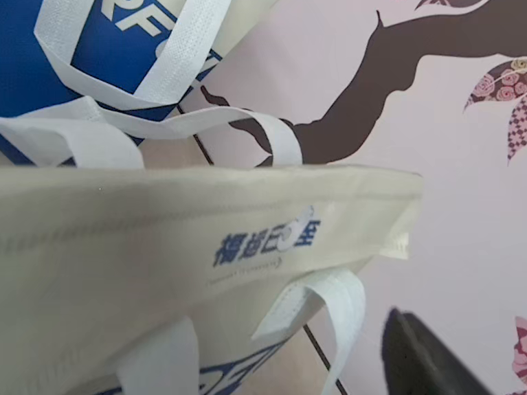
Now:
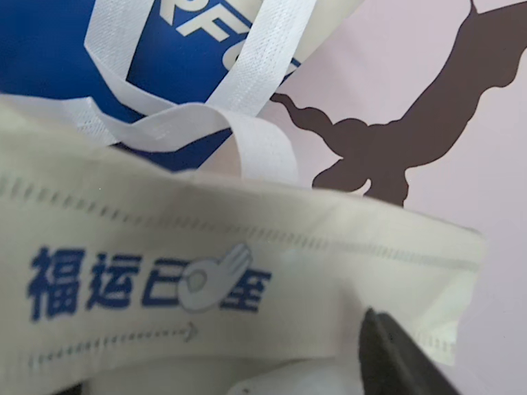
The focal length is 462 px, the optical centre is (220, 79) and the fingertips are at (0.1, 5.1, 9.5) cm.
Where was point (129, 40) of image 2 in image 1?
[73, 31]
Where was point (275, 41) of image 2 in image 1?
[196, 34]
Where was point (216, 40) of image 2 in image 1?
[149, 34]
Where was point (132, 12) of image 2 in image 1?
[77, 6]
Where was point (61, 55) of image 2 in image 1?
[12, 41]
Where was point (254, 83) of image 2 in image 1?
[179, 69]
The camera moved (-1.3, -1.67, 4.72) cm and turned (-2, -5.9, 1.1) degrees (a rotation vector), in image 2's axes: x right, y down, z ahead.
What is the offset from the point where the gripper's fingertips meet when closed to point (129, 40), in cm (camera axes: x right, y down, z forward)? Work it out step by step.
Match in image 1: (73, 31)
Lens distortion: small, but non-square pixels can throw off triangulation
Depth by eye ~ 22.8 cm
Right of the camera = (x - centre x) * depth / focal length = (129 - 220) * 22.8 / 462 = -4.5 cm
Down from the camera = (y - centre y) * depth / focal length = (40 - 79) * 22.8 / 462 = -1.9 cm
Offset = (right, down, depth) - fingertips = (-4.5, -1.9, 22.8) - (0.1, 5.1, 9.5) = (-4.6, -7.0, 13.3) cm
Is that point where the fingertips would close? no
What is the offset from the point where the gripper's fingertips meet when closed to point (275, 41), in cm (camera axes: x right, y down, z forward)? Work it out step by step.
Match in image 1: (196, 34)
Lens distortion: small
Without the rotation = (196, 34) rotated by (2, 5.9, -1.1) degrees = (243, 18)
Shift in x = 243 - 275 = -32 px
Pixels from centre = 243 - 220 = 23 px
Depth = (focal length * move right - pixels from centre * move ahead) / shift = (462 * (-1.3) - 23 * 4.72) / (-32) = (-600.6 - 108.56) / (-32) = -709.16 / (-32) = 22.2 cm
Right of the camera = (x - centre x) * depth / focal length = (275 - 220) * 22.2 / 462 = 2.6 cm
Down from the camera = (y - centre y) * depth / focal length = (41 - 79) * 22.2 / 462 = -1.8 cm
Offset = (right, down, depth) - fingertips = (2.6, -1.8, 22.2) - (0.1, 5.1, 9.5) = (2.5, -6.9, 12.7) cm
Is that point where the fingertips would close? no
